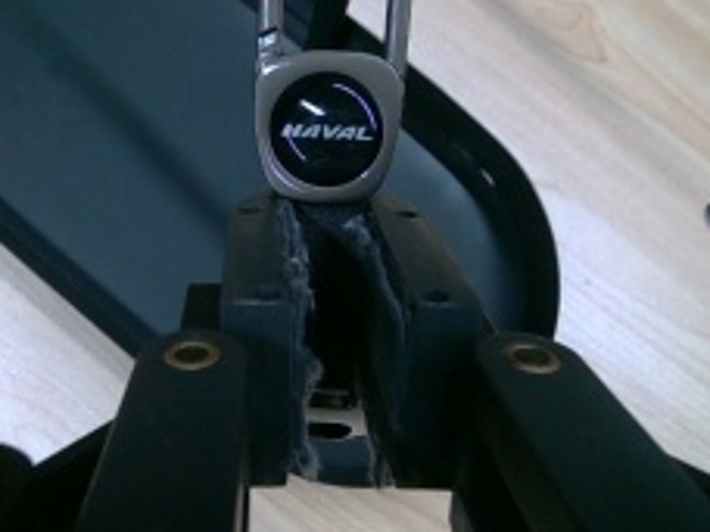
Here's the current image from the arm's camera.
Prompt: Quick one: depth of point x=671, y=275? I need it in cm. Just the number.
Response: 31.2

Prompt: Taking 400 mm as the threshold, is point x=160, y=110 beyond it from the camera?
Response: no

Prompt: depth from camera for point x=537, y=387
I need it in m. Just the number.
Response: 0.072

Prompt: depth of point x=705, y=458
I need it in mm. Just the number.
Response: 308

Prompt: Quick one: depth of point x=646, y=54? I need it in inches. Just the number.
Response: 12.6

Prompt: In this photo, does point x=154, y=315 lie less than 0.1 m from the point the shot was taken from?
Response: no

